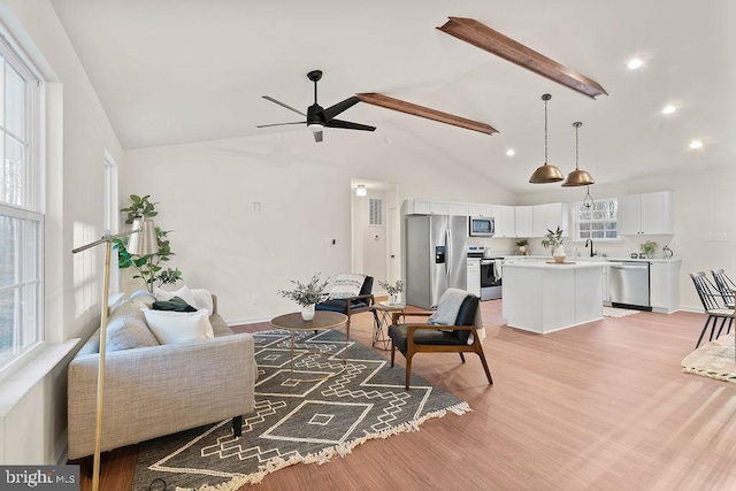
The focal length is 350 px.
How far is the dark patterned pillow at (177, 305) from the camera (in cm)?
293.1
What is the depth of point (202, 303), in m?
3.820
